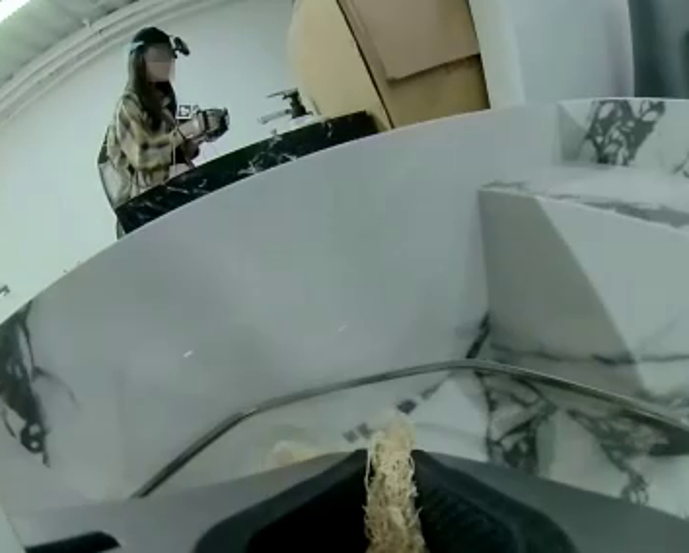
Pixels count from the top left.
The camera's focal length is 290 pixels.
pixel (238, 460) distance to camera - 167 mm
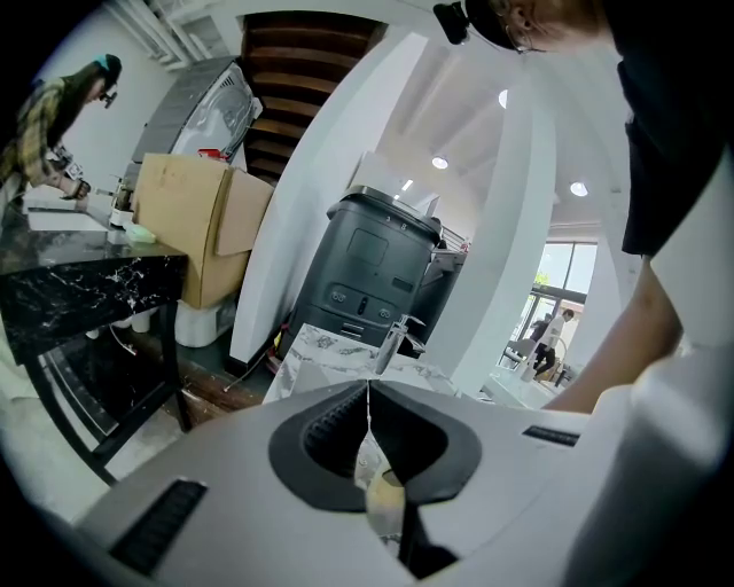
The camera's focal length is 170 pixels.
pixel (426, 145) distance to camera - 3913 mm
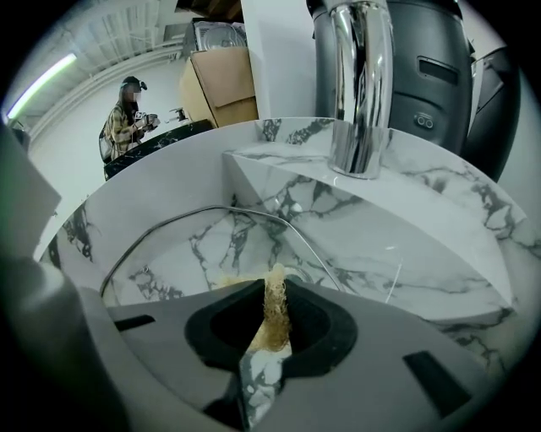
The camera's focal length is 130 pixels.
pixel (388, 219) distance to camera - 62 mm
